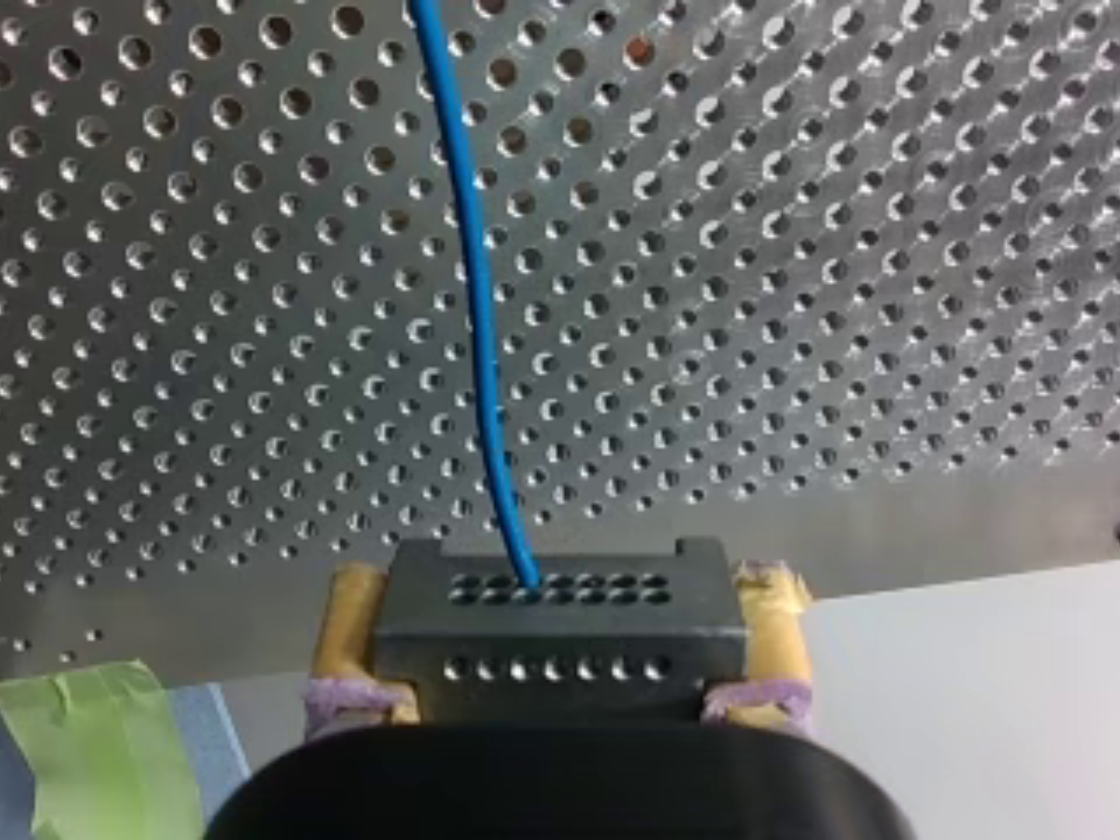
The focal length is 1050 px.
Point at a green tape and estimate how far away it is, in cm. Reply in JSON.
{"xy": [89, 719], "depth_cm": 45.6}
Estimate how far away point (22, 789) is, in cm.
49.3
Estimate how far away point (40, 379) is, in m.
0.35
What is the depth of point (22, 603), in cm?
41.4
